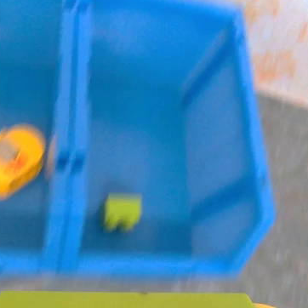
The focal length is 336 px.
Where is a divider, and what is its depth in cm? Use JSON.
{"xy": [67, 123], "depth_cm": 22.7}
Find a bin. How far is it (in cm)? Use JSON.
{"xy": [230, 185], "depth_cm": 29.3}
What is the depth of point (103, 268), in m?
0.260
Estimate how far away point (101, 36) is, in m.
0.319
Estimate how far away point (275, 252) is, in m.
0.371
